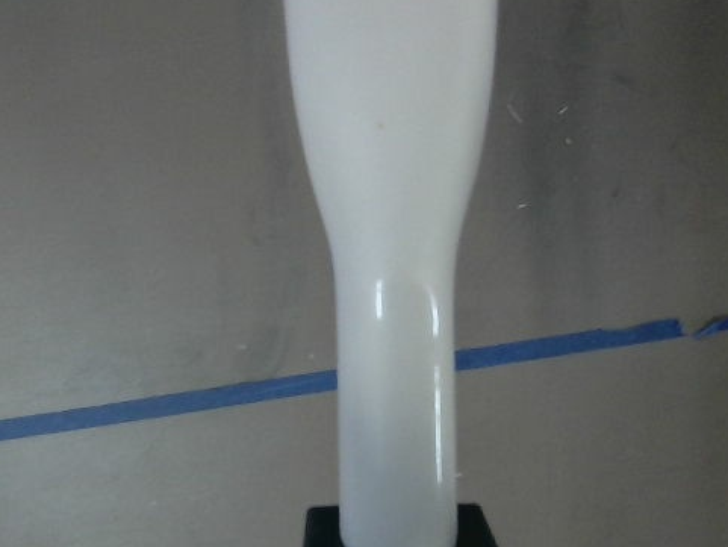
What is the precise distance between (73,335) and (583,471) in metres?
0.25

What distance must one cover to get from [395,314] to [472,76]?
0.149ft

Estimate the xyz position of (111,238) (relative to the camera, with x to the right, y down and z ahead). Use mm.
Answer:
(-108, -15, 297)

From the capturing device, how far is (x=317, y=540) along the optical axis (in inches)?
5.47

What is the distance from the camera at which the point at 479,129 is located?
0.14 meters

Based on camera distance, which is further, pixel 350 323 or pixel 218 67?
pixel 218 67

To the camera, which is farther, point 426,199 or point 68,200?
point 68,200

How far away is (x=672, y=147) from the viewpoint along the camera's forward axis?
315mm

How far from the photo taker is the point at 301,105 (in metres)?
0.13

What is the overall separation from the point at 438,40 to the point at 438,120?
0.54 inches

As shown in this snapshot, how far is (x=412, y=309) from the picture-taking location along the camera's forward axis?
0.426ft

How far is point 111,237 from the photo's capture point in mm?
297

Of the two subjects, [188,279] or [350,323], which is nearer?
[350,323]

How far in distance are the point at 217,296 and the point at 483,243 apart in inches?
4.73

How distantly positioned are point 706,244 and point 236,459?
23.7 centimetres

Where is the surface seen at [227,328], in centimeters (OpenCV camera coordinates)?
(-6.1, 2.4, 31.0)

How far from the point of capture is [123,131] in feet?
0.95

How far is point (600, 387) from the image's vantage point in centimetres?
33.4

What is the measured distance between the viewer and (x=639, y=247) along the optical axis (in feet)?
1.06

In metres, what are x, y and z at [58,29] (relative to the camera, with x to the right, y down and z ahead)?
(-0.122, -0.097, 0.279)

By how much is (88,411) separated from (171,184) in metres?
0.11
